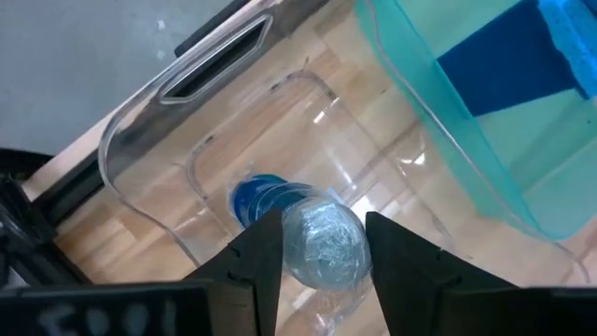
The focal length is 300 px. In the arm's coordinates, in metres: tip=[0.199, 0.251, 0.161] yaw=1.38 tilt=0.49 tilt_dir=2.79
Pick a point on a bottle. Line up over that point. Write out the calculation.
Bottle: pixel (321, 244)
Spot straight below the gripper: (328, 223)
Gap right in the picture ≈ -0.005 m
Gap up in the picture ≈ -0.006 m
Picture right, in the arm's axes = (cos(yaw), sin(yaw)) = (cos(1.38), sin(1.38)) = (0.190, 0.982)
Picture up, in the arm's axes = (-sin(yaw), cos(yaw)) = (-0.982, 0.190)
Move = gap right × picture right + gap up × picture up = -0.005 × (0.190, 0.982) + (-0.006) × (-0.982, 0.190) = (0.005, -0.006) m
Goal = tip + move = (0.199, 0.251) + (0.005, -0.006) = (0.204, 0.245) m
Length of the move = √(0.005² + (-0.006)²) = 0.008 m
Lined up to begin with (within 0.02 m)? 0.008 < 0.02, so yes
